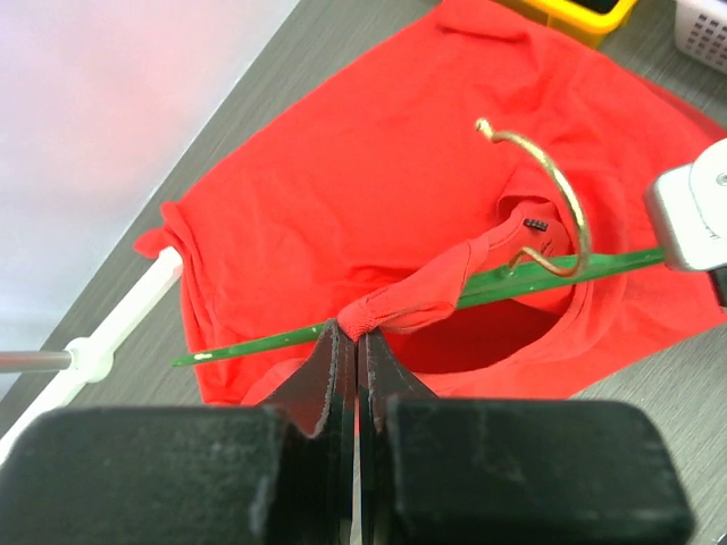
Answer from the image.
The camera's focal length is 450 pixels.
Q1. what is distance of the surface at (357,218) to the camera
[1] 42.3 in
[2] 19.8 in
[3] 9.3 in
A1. 2

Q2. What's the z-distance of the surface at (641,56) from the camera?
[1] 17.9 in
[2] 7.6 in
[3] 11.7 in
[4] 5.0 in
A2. 1

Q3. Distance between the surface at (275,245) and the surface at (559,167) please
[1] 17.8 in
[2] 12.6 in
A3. 2

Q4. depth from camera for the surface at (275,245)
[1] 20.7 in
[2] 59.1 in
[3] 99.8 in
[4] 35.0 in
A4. 1

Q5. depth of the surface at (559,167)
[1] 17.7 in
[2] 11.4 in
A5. 1

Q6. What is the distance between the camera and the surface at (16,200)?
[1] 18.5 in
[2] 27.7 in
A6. 1

